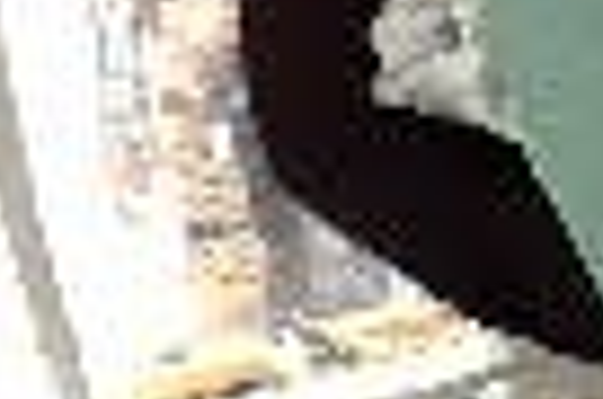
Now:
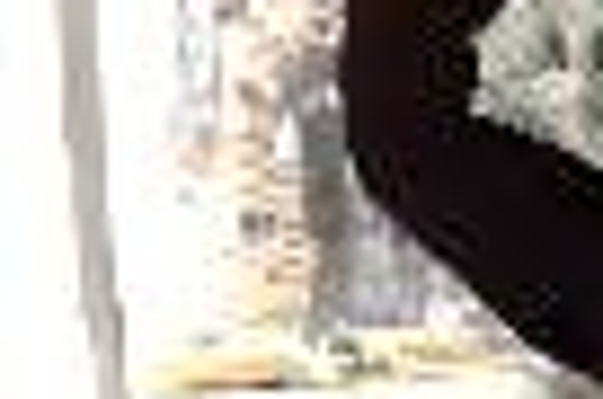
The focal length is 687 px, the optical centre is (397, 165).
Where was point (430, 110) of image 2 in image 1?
[351, 106]
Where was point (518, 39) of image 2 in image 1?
[415, 23]
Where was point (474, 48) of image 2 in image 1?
[372, 35]
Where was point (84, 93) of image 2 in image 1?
[7, 131]
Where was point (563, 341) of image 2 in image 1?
[505, 307]
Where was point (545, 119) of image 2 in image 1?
[456, 95]
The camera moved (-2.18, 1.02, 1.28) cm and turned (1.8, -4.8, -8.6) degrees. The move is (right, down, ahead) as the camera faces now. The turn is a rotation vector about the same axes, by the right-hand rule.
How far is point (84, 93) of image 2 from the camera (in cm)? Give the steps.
In image 1: (7, 131)
Lens distortion: too large to triangulate
Depth ≈ 121.1 cm
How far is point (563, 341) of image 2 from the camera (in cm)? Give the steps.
In image 1: (505, 307)
Lens distortion: too large to triangulate
Depth ≈ 68.0 cm
